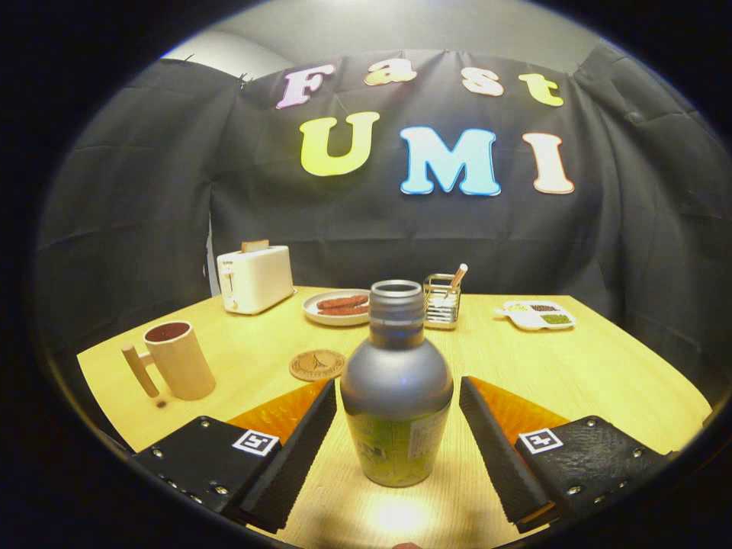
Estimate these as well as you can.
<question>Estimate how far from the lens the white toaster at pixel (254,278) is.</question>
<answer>582 millimeters</answer>
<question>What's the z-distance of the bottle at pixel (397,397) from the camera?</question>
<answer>96 millimeters</answer>
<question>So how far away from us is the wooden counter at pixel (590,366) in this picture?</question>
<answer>230 millimeters</answer>
